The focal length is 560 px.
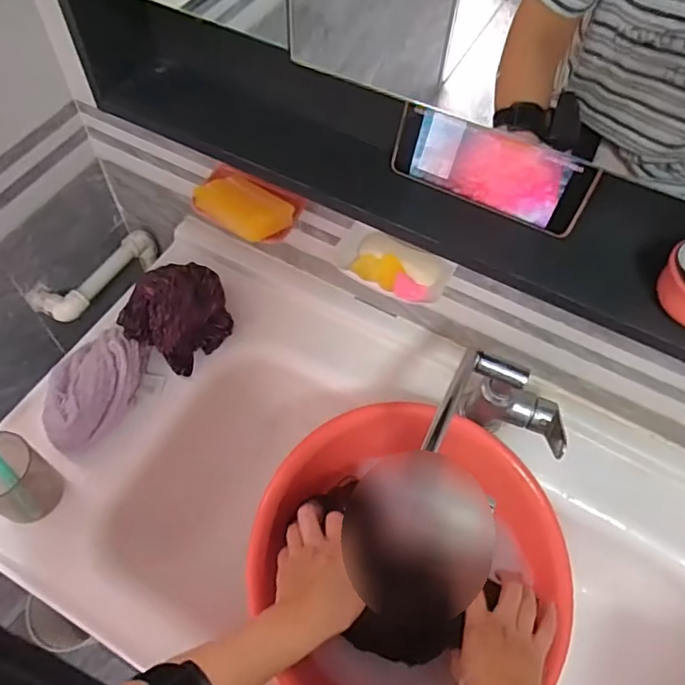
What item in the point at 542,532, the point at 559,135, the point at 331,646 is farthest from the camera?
the point at 559,135

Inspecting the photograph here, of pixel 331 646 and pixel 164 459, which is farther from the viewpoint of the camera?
pixel 164 459

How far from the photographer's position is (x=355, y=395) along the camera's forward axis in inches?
32.35

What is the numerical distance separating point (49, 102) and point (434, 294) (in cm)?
61.9

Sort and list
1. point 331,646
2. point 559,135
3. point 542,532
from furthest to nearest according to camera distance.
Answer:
1. point 559,135
2. point 542,532
3. point 331,646

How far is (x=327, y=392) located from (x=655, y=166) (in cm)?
55.5

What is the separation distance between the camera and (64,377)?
692 mm

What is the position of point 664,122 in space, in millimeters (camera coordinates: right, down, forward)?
(412, -281, 731)

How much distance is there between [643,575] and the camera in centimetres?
68.6

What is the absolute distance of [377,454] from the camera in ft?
2.366

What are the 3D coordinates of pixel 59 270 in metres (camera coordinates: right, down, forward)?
(-0.486, -0.123, 0.946)

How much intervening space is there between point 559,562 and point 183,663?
456 millimetres

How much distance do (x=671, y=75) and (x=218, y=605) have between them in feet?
2.839

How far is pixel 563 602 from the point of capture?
2.117 feet

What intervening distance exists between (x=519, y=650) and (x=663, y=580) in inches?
10.17

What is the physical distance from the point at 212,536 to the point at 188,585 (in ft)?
0.220

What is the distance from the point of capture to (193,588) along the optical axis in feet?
2.301

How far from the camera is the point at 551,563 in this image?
0.662 meters

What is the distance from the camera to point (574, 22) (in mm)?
729

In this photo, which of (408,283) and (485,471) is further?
(485,471)

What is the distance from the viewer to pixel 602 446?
2.330ft

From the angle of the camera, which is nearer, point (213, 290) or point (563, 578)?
point (563, 578)

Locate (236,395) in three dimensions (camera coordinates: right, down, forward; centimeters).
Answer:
(-15.1, 7.5, 78.5)
